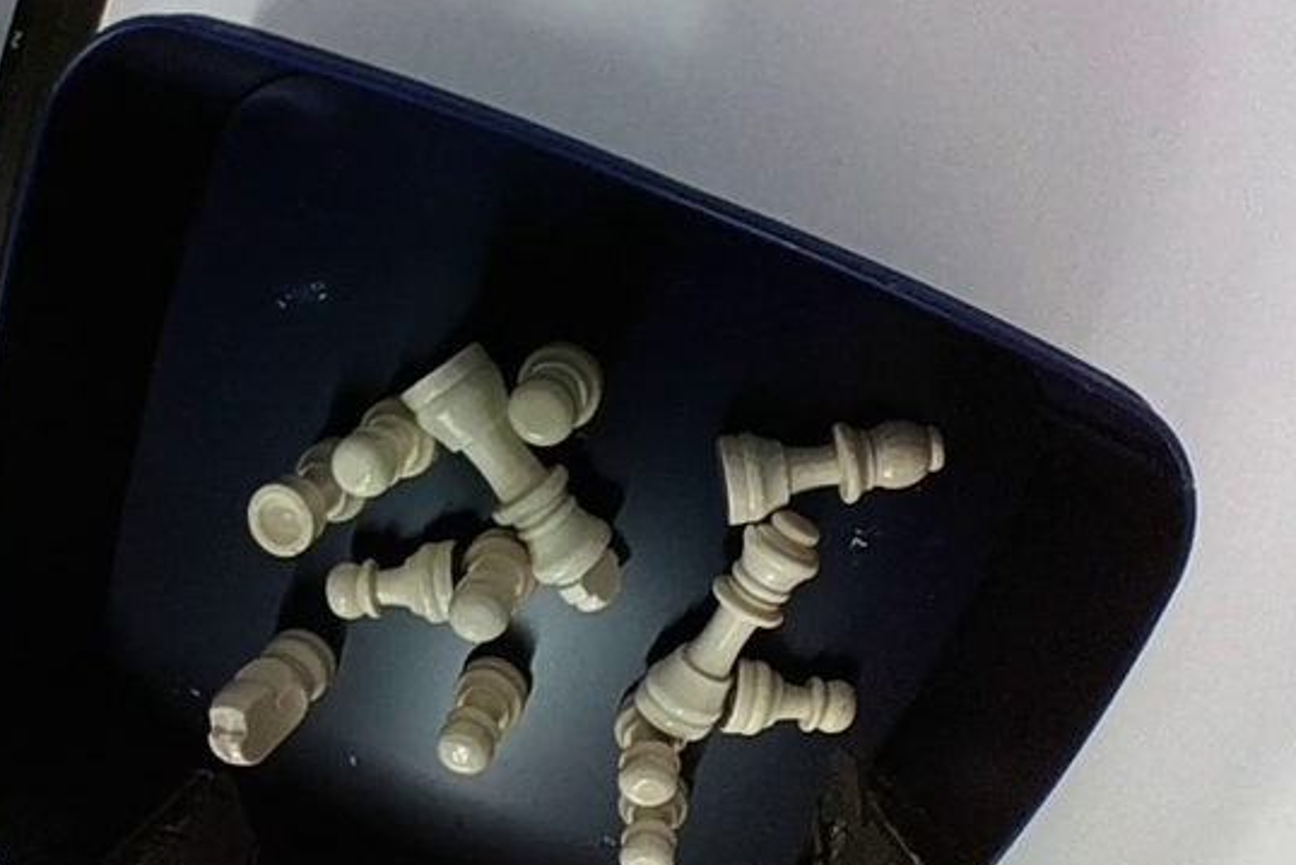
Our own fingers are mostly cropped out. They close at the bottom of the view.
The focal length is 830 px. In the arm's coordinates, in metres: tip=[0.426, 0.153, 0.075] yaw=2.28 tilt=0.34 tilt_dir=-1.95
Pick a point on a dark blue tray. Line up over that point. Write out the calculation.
Dark blue tray: at (268, 225)
Where the gripper would land: (580, 621)
Error right in the picture: about -0.064 m
Error up in the picture: about 0.077 m
Picture right, in the arm's axes = (cos(yaw), sin(yaw)) = (cos(2.28), sin(2.28)) = (-0.651, 0.759)
Picture up, in the arm's axes = (-sin(yaw), cos(yaw)) = (-0.759, -0.651)
Move = error right * picture right + error up * picture up = -0.064 * (-0.651, 0.759) + 0.077 * (-0.759, -0.651) = (-0.017, -0.099) m
Target = tip + move = (0.426, 0.153) + (-0.017, -0.099) = (0.409, 0.054) m
Distance to move = sqrt((-0.017)^2 + (-0.099)^2) = 0.100 m
Already lined up (within 0.02 m)? 0.100 >= 0.02, so no
